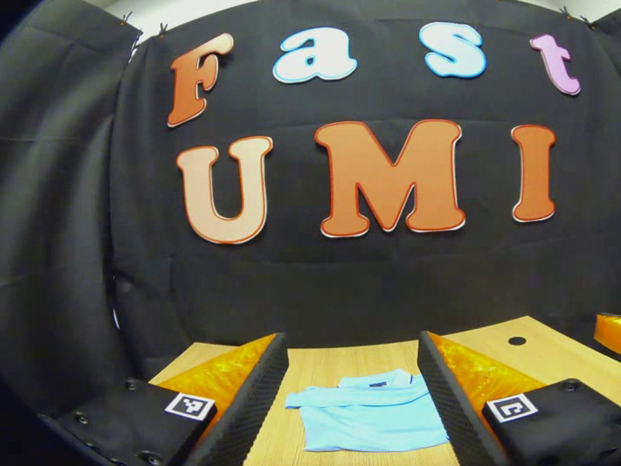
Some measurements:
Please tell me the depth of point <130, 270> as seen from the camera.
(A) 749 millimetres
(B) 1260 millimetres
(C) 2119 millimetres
A
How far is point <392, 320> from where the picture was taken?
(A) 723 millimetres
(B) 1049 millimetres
A
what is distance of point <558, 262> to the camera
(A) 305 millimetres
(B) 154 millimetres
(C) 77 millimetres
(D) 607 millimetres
D
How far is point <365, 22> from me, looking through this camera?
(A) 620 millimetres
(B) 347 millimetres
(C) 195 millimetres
A
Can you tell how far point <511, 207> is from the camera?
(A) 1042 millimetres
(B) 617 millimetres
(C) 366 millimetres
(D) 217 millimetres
B
